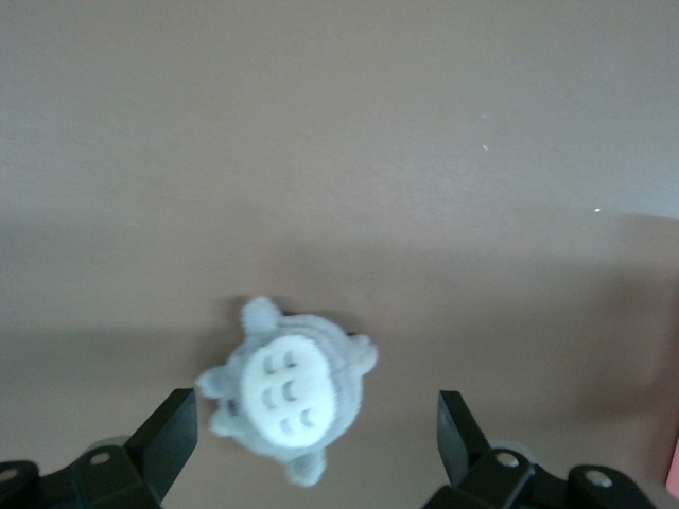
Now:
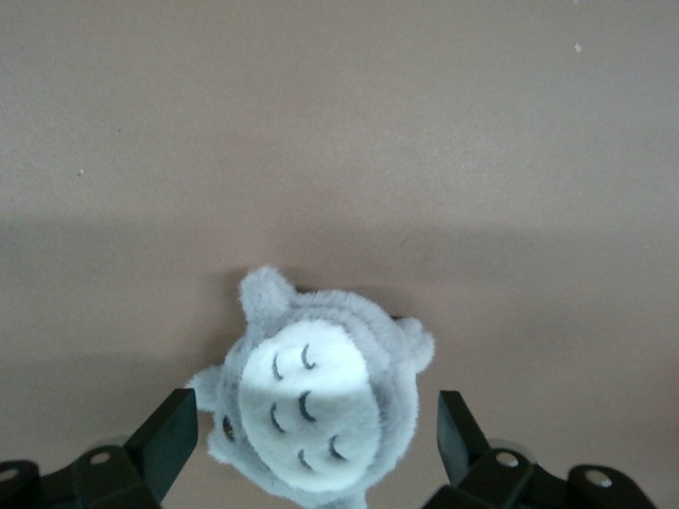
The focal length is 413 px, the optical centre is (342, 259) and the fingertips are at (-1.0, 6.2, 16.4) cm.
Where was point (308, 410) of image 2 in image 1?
[290, 393]
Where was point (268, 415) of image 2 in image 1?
[261, 397]
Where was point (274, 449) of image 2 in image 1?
[265, 419]
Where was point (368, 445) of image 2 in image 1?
[327, 417]
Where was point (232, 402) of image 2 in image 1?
[234, 390]
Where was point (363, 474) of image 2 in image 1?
[323, 436]
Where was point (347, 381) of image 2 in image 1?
[315, 375]
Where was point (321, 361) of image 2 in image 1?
[299, 361]
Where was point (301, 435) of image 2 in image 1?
[284, 409]
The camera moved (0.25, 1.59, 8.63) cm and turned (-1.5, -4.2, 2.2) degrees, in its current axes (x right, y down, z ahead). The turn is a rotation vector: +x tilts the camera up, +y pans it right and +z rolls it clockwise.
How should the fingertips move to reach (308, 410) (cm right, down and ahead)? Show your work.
In image 1: (290, 393)
Lens distortion: small
With the camera's turn undone = (290, 393) rotated by (1.5, 4.2, -2.2) degrees = (326, 382)
Disparity in y = 382 - 410 = -28 px
Pixels from centre = 382 - 259 = 123 px
Depth = (focal length × move down - pixels from centre × move ahead) / disparity = (413 × 1.59 - 123 × 8.63) / (-28) = (656.67 - 1061.49) / (-28) = -404.82 / (-28) = 14.5 cm
Right of the camera = (x - centre x) × depth / focal length = (308 - 342) × 14.5 / 413 = -1.2 cm
Down from the camera = (y - centre y) × depth / focal length = (410 - 259) × 14.5 / 413 = 5.3 cm
Offset = (right, down, depth) - fingertips = (-1.2, 5.3, 14.5) - (-1.0, 6.2, 16.4) = (-0.2, -0.9, -1.9) cm
Between the fingers? maybe
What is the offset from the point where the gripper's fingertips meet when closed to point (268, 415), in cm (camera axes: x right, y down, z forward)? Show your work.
In image 1: (261, 397)
Lens distortion: small
With the camera's turn undone = (261, 397) rotated by (1.5, 4.2, -2.2) degrees = (298, 386)
Disparity in x = 298 - 268 = 30 px
Pixels from centre = 298 - 342 = -44 px
Depth = (focal length × move right - pixels from centre × move ahead) / disparity = (413 × 0.25 - (-44) × 8.63) / 30 = (103.25 - (-379.72)) / 30 = 482.97 / 30 = 16.1 cm
Right of the camera = (x - centre x) × depth / focal length = (268 - 342) × 16.1 / 413 = -2.9 cm
Down from the camera = (y - centre y) × depth / focal length = (415 - 259) × 16.1 / 413 = 6.1 cm
Offset = (right, down, depth) - fingertips = (-2.9, 6.1, 16.1) - (-1.0, 6.2, 16.4) = (-1.9, -0.1, -0.3) cm
Between the fingers? yes
